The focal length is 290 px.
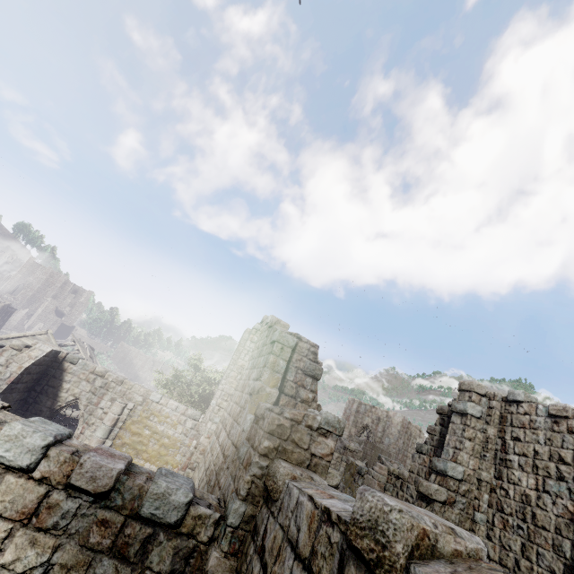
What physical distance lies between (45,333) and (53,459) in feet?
83.1

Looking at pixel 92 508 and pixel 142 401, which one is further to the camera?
pixel 142 401

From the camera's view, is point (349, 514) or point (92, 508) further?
point (92, 508)

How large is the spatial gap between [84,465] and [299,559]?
3.38 m

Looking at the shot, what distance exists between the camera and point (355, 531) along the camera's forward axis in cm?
225

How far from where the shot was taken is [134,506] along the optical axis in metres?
4.32

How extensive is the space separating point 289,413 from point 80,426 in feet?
54.3

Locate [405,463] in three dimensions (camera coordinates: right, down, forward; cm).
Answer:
(1122, 1665, 2711)

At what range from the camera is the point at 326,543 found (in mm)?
2635

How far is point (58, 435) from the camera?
4.46 meters

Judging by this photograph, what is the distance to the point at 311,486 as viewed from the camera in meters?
3.74

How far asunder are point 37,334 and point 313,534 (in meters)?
29.0

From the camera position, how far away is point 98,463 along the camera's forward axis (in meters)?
4.29

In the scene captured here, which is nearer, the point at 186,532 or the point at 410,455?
the point at 186,532

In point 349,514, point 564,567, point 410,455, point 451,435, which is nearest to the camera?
point 349,514

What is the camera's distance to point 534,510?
8.97 meters

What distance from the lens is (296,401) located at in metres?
9.66

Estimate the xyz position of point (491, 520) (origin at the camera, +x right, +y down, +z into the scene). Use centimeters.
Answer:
(706, 805, 989)

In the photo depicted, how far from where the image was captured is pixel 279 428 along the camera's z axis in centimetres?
489

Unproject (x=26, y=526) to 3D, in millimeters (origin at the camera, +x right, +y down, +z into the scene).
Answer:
(-3555, 3274, 3916)

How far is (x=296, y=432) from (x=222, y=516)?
1696mm

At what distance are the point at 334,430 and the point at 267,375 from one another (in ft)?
14.2

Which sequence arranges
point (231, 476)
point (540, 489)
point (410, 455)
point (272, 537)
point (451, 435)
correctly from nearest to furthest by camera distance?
point (272, 537)
point (231, 476)
point (540, 489)
point (451, 435)
point (410, 455)
